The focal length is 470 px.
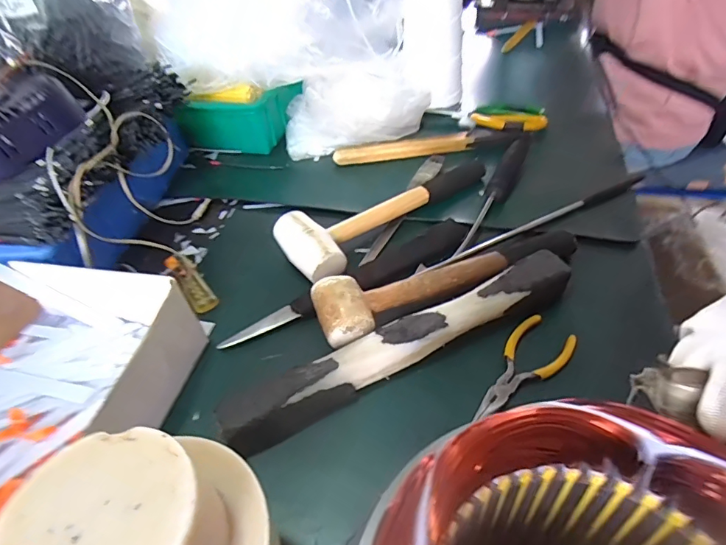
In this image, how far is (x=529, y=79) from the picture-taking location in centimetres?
85.9

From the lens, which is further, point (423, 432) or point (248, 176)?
point (248, 176)

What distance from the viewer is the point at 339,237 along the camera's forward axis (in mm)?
478

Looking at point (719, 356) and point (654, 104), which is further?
point (654, 104)

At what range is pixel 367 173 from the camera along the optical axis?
614 mm

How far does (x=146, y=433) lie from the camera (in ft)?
0.666

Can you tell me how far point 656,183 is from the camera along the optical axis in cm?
103.8

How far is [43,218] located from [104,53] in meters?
0.251

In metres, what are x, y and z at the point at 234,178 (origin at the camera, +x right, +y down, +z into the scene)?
(-0.169, -0.123, 0.611)

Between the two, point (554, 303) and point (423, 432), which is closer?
point (423, 432)

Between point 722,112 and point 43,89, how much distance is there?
1.286 meters

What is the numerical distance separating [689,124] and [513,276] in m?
0.870

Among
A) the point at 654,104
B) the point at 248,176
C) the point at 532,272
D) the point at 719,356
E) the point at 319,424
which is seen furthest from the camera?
the point at 654,104

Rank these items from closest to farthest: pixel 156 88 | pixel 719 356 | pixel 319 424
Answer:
pixel 719 356 → pixel 319 424 → pixel 156 88

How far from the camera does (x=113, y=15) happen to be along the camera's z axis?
1.845 ft

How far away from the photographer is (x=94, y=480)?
0.190 metres

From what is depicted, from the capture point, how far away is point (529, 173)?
2.046ft

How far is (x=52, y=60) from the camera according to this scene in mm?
515

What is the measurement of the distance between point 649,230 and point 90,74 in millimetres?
1017

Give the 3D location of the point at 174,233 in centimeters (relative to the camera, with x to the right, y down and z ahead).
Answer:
(-22.2, -4.6, 54.8)

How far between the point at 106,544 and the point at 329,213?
0.412 meters

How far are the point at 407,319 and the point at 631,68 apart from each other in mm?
934

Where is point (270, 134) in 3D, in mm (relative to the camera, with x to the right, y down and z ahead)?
(-128, -191, 643)
